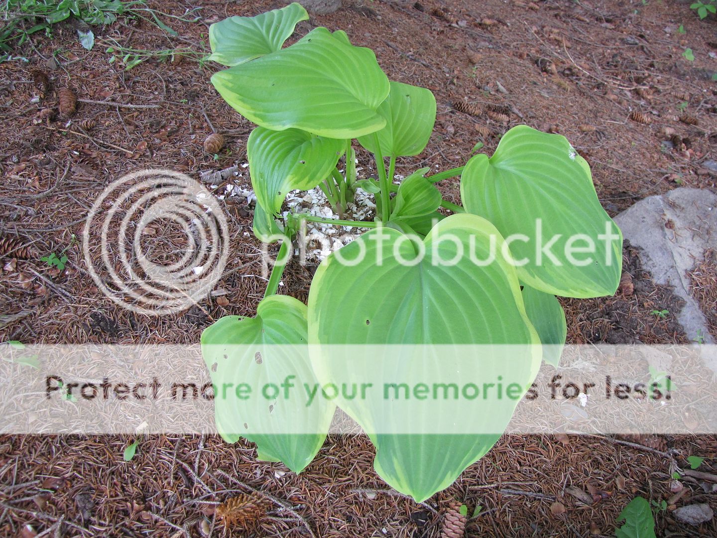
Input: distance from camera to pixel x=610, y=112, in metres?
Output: 1.054
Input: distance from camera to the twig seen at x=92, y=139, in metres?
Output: 0.740
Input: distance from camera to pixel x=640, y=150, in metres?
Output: 0.971
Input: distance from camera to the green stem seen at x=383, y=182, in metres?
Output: 0.615
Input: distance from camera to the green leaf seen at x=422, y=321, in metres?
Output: 0.410
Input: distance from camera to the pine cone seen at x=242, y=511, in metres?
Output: 0.483
